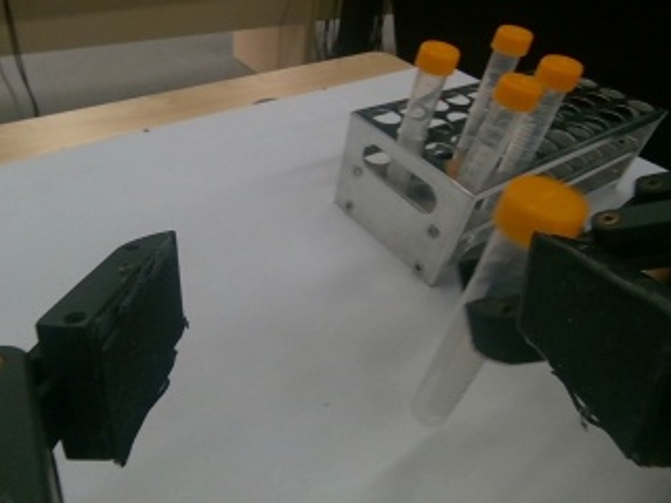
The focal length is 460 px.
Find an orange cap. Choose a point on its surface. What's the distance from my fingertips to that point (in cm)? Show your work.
Where the fingertips would meet: pixel (343, 259), depth ≈ 11.2 cm
Orange cap: pixel (544, 206), depth ≈ 11.1 cm
Forward = object depth - fingertip depth = 11.1 - 11.2 = -0.1 cm
Right of the fingertips ≈ 4.9 cm
Down from the fingertips ≈ -1.3 cm
Total distance = √(forward² + right² + down²) = √((-0.1)² + 4.9² + (-1.3)²) = 5.1 cm
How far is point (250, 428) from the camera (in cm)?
20.9
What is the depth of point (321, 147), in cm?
40.0
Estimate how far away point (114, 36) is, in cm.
138.2
